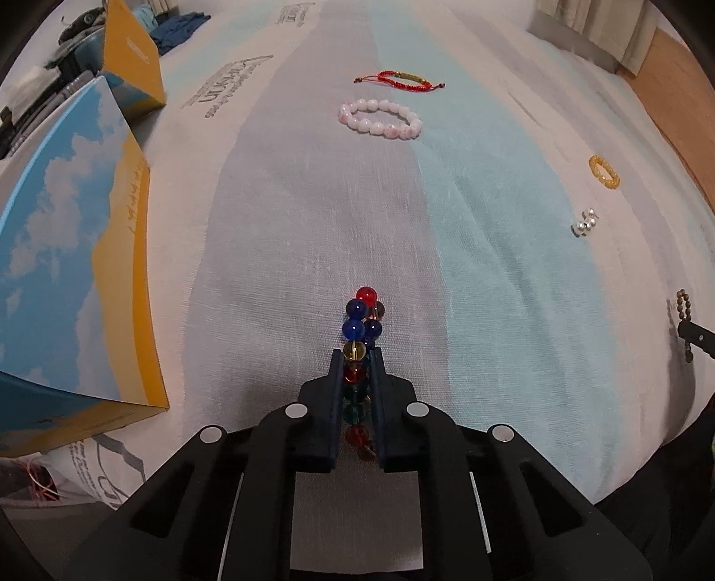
[request] How far away does the striped bedsheet located at (291, 223) sit from the point where this was shot?
[reply] 16.0cm
[request] does the camera sit more than 30cm from the spot at (220, 307)
Reply YES or NO.
[reply] NO
[request] If you measured from the camera, would the spot at (495, 98) or the spot at (496, 343) be closer?
[reply] the spot at (496, 343)
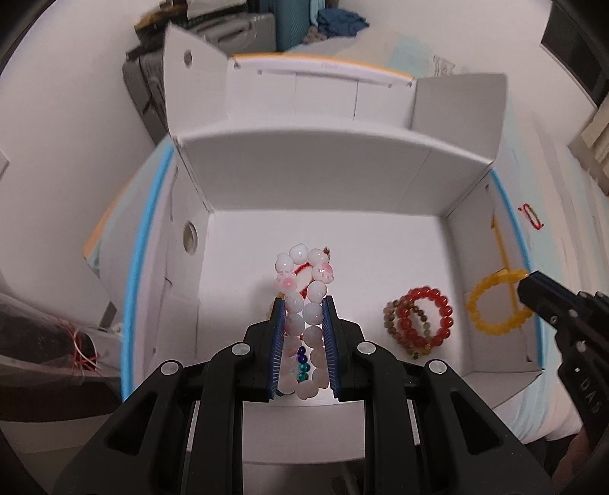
[request] How far away does the spot at (435, 324) sit from the point where this was shot?
[reply] 23.1cm
[request] does the camera sit more than 10cm from the white cardboard box located at (316, 179)
Reply YES or NO.
[reply] YES
[request] If you measured from the camera, would the spot at (302, 250) or the spot at (416, 321) be closer?
[reply] the spot at (302, 250)
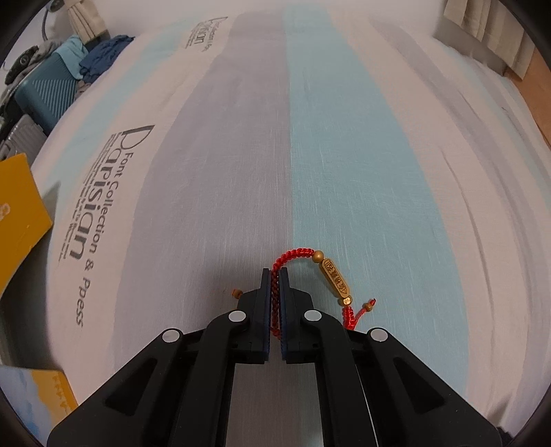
[request] How far away does the striped sheet located at (240, 137) sit from the point where this was shot?
[reply] 20.1cm
[request] does the camera sit more than 27cm from the gold bar charm located at (335, 277)
Reply YES or NO.
[reply] NO
[request] If you measured from the camera, would the spot at (423, 198) or the spot at (409, 152) be closer?
[reply] the spot at (423, 198)
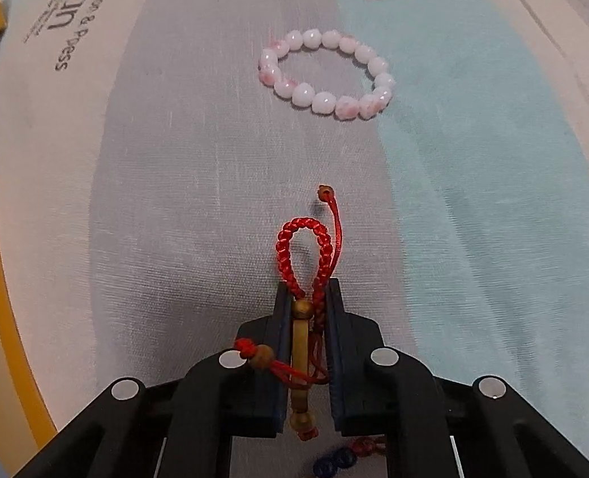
[request] How far away does the spot at (579, 372) sit from the point where this was shot?
[reply] 13.2cm
[request] does the camera sit more than 30cm from the spot at (106, 273)
Reply YES or NO.
[reply] NO
[request] If you measured from the camera, would the spot at (95, 30) or the spot at (504, 259) be closer?
[reply] the spot at (504, 259)
